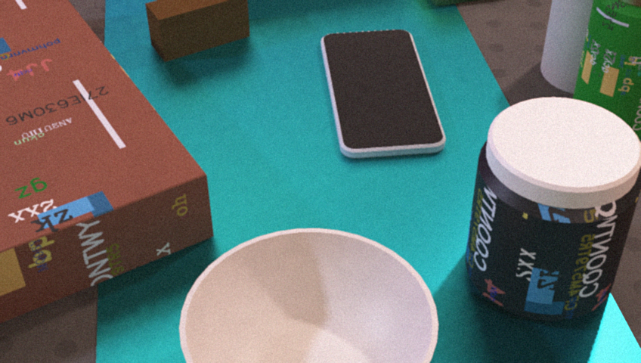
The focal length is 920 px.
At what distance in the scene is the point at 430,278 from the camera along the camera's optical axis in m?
0.562

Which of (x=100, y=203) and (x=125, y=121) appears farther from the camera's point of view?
(x=125, y=121)

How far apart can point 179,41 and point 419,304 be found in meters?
0.341

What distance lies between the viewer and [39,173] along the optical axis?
55.7cm

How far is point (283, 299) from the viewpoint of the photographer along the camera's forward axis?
0.535m

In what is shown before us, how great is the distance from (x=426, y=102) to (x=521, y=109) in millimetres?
170

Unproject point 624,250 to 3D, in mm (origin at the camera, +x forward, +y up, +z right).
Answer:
(580, -43, 191)

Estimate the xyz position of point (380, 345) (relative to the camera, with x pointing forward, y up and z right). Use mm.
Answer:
(513, -91, 33)

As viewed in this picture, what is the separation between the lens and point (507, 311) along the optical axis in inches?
21.33

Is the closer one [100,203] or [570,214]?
[570,214]

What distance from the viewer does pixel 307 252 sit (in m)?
0.535

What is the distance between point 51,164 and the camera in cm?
56.4

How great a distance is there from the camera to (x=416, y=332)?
49.5 centimetres

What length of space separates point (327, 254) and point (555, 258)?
12.8cm

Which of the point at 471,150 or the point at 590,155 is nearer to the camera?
the point at 590,155

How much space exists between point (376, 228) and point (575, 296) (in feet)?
0.449

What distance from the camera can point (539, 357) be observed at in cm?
51.6
